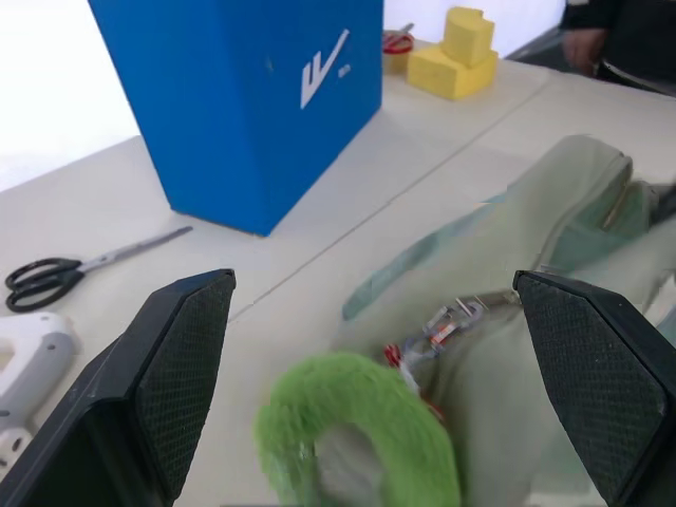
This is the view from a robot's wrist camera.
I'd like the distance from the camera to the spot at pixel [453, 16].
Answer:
It's 58.1 cm away.
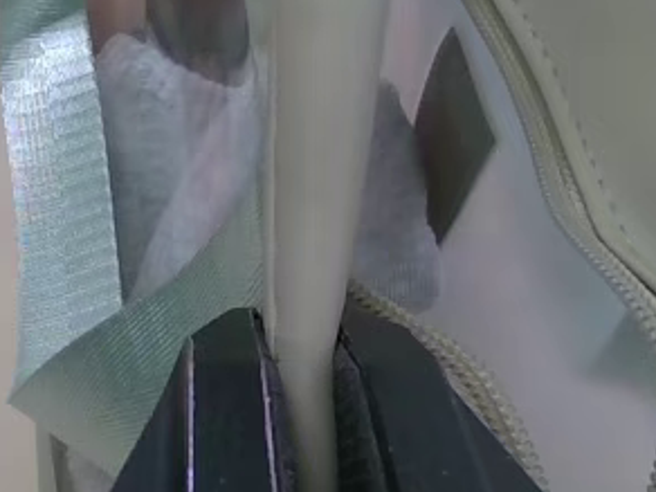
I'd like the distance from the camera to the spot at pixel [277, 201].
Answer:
It's 8.3 cm away.
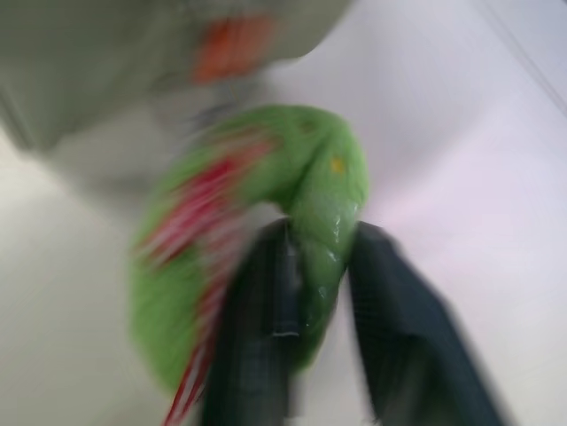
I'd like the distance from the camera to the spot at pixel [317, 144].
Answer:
It's 8.8 cm away.
